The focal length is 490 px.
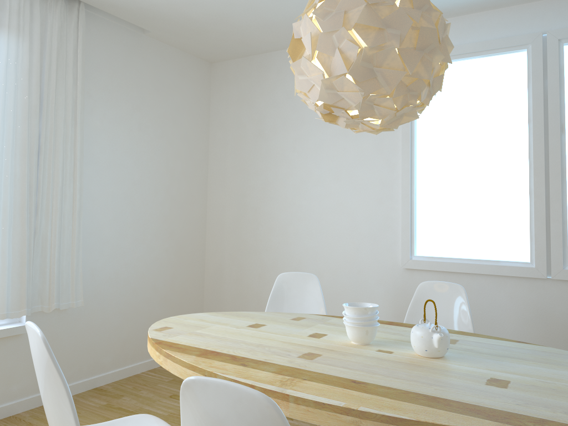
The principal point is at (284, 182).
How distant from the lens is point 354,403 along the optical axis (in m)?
1.38

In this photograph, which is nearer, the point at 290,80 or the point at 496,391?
the point at 496,391

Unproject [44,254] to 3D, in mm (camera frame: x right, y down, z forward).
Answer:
(-1526, 464, 3129)

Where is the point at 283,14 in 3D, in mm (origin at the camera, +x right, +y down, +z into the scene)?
(-6, -1207, 3528)

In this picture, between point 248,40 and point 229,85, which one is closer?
point 248,40

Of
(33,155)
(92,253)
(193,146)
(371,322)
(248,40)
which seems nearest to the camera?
(371,322)

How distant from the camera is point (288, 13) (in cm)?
351

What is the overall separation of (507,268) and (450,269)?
14.3 inches

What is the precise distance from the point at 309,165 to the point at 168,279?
1537mm

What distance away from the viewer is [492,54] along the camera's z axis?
131 inches

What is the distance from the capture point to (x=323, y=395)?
1437 mm

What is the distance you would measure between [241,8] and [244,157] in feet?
4.59

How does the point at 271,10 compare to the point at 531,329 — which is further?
the point at 271,10

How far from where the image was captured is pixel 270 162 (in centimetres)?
426

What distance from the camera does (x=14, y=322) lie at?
3100 mm

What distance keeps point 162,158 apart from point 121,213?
615 millimetres

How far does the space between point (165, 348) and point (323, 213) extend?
87.4 inches

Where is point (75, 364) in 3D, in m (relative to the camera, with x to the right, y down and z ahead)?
(-1.44, 1.26, 3.39)

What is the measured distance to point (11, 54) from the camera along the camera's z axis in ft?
9.78

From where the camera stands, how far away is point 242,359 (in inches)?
70.0

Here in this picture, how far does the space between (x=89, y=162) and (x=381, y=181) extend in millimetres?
2148

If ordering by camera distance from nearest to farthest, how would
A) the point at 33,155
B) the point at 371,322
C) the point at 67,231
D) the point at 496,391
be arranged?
the point at 496,391
the point at 371,322
the point at 33,155
the point at 67,231

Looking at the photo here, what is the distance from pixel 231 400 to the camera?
3.31 feet
